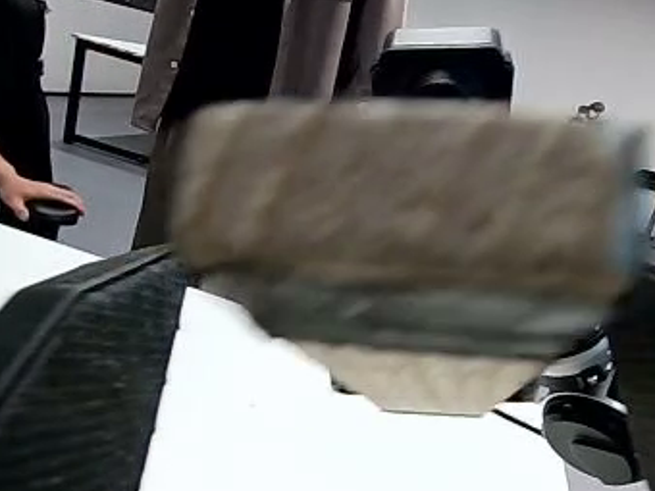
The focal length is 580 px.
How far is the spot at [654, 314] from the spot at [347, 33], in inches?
33.8

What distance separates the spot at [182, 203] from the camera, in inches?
3.4

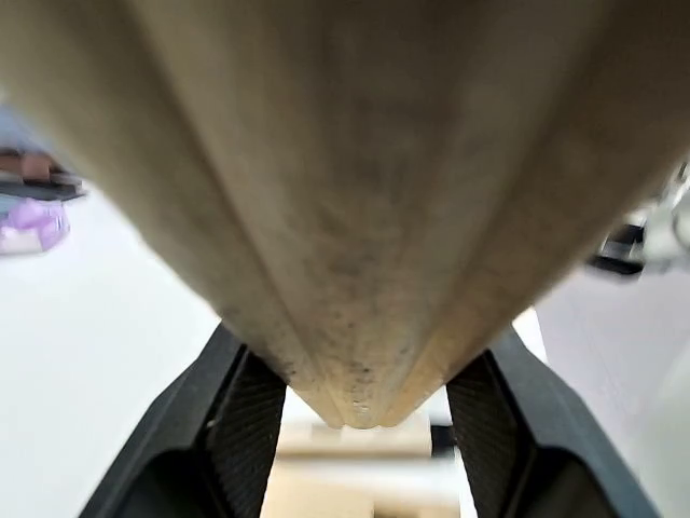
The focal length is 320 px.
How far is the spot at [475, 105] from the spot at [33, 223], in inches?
30.6

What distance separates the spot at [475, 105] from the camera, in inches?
1.2

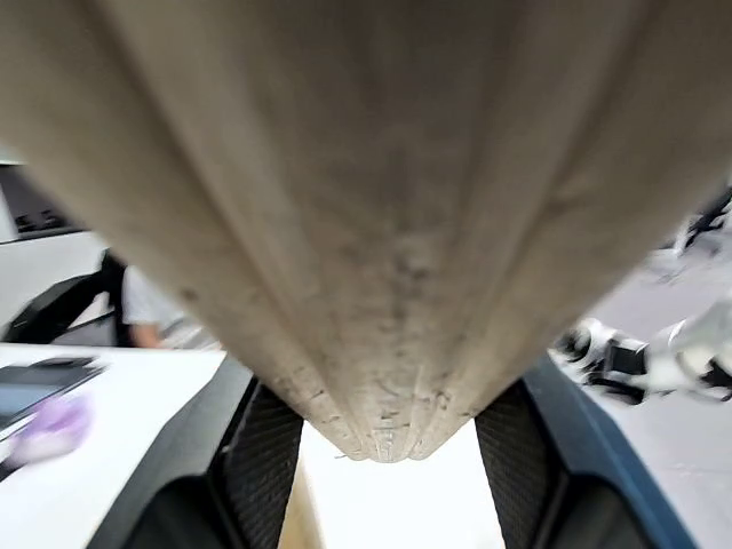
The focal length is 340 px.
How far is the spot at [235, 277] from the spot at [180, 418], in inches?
1.3

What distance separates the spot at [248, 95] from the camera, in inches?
1.2

